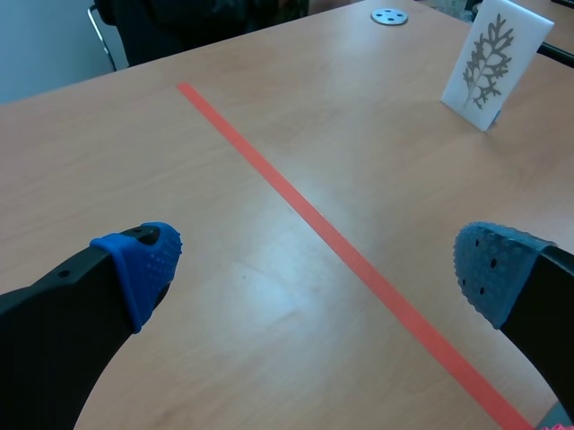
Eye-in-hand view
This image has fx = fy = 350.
| depth of pixel [263, 17] | 91.4 cm. |
| the leaf card at [493, 64] camera range | 45.2 cm. |
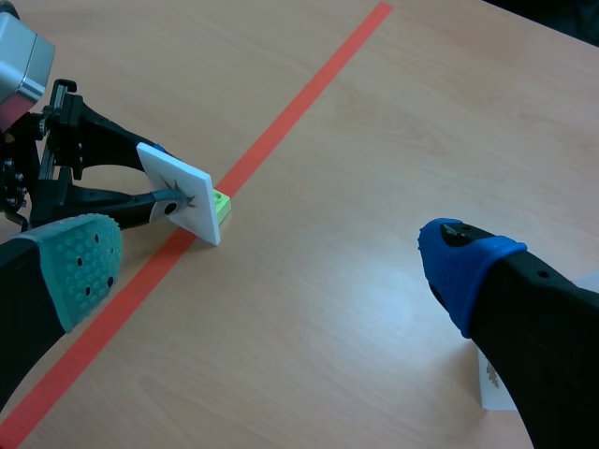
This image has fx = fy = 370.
| depth of pixel [479, 37] | 48.3 cm. |
| pixel [157, 174] camera range | 26.6 cm. |
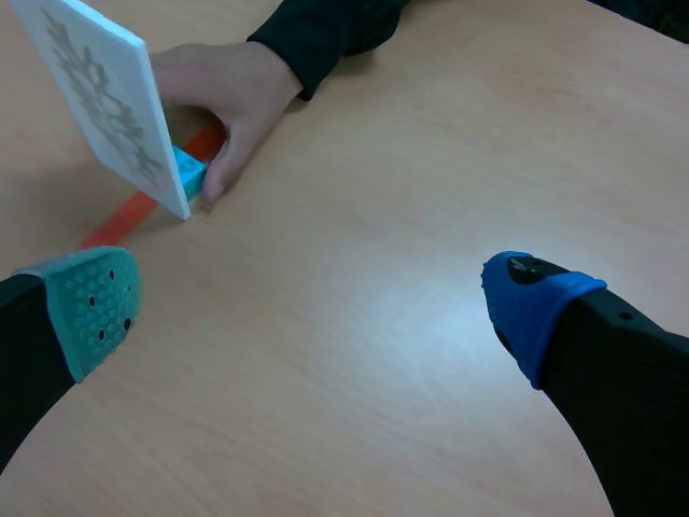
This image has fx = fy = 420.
| depth of pixel [287, 348] | 28.5 cm. |
| the card at [102, 102] camera range | 24.0 cm. |
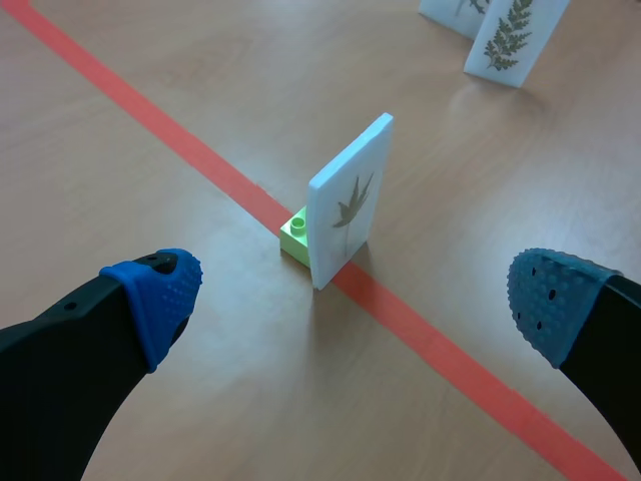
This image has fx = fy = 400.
| depth of the small green brick at [295, 234] | 22.1 cm. |
| pixel [514, 297] camera range | 10.8 cm. |
